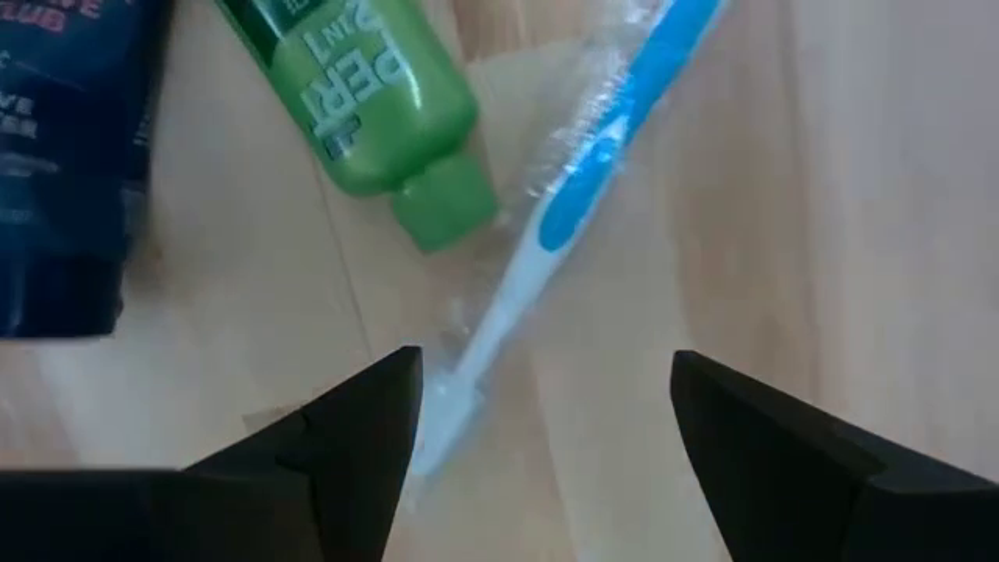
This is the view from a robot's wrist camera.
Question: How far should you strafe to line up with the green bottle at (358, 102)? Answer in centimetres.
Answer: left by 4.0 centimetres

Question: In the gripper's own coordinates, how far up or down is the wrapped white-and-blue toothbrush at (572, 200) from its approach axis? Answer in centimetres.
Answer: up by 3.2 centimetres

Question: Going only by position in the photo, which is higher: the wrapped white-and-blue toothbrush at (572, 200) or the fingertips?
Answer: the wrapped white-and-blue toothbrush at (572, 200)

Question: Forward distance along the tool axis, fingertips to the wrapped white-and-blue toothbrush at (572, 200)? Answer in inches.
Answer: 0.9 inches

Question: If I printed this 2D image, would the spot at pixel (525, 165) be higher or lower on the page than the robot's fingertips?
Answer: higher

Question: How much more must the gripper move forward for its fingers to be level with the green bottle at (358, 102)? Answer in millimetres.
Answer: 14 millimetres

